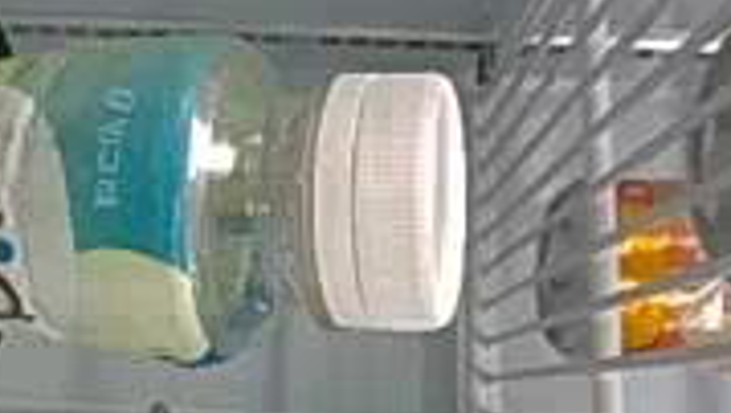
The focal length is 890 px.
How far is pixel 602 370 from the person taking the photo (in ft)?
0.832

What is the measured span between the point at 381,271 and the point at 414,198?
1.1cm

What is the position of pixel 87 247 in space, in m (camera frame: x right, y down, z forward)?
(-0.040, 0.006, 0.124)

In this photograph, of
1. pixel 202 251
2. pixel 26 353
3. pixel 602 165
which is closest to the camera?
pixel 202 251

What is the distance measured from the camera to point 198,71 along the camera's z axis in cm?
13.0

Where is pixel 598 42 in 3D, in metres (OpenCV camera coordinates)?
(0.071, -0.051, 0.279)

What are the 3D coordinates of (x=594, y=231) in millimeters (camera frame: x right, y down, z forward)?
(67, 7, 271)

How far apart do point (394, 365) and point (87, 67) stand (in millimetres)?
328

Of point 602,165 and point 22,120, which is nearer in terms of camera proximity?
point 22,120

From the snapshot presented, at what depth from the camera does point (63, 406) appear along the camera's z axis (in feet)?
1.399

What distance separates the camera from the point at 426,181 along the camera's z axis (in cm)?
12.0

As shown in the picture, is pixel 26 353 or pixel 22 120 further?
pixel 26 353

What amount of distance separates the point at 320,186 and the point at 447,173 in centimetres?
1.8

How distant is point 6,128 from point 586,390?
0.369m

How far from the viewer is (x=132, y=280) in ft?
0.407

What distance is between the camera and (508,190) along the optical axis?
0.421 meters

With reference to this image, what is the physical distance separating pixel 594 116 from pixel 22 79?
0.609 ft

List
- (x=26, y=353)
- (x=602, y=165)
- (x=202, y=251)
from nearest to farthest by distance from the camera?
(x=202, y=251)
(x=602, y=165)
(x=26, y=353)

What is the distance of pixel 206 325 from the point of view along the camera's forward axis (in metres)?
0.128

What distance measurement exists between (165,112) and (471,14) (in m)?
0.307

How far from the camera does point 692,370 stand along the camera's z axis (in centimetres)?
45.5

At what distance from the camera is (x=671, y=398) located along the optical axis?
1.476ft
